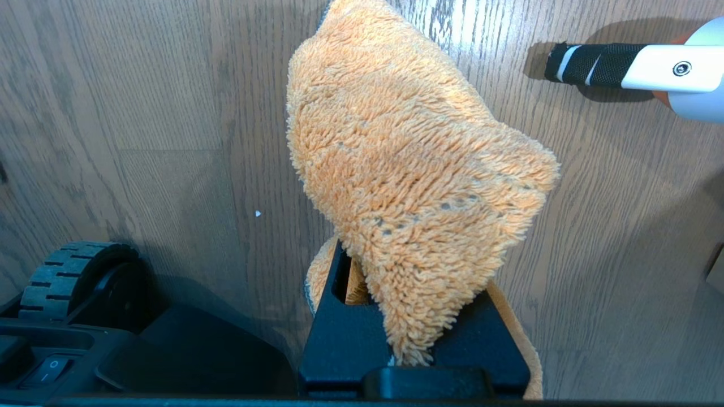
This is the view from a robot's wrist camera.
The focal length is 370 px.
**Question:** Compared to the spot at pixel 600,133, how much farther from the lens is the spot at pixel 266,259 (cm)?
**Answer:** Roughly 7.6 cm

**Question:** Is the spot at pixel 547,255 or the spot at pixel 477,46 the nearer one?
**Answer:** The spot at pixel 477,46

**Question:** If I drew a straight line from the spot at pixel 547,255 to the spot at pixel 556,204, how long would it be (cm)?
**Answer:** Roughly 7.3 cm

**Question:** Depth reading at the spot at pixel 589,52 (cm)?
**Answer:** Roughly 29.6 cm

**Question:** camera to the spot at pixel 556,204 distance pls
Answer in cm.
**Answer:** Roughly 43.8 cm

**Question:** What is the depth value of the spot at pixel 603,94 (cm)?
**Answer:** Roughly 38.5 cm

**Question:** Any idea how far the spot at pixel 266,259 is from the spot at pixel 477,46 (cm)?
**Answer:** Roughly 35.4 cm

